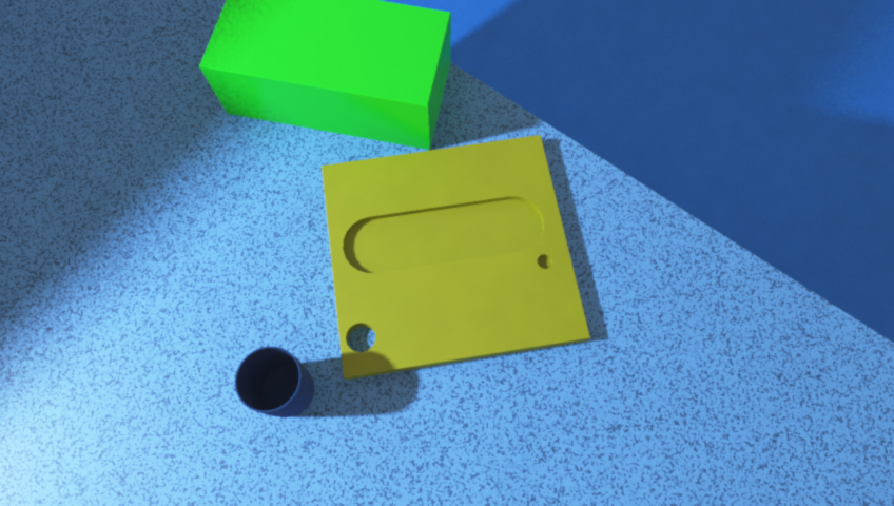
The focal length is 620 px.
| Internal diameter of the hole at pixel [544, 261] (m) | 0.013 |
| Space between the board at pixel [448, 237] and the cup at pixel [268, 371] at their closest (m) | 0.024 |
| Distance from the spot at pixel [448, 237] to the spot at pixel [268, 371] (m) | 0.180 |
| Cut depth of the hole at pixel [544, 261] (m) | 0.006 |
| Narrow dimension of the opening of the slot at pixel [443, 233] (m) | 0.050 |
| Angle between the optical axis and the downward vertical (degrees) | 20 |
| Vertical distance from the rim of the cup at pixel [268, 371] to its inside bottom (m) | 0.058 |
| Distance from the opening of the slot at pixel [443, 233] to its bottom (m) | 0.007 |
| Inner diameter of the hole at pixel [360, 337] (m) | 0.023 |
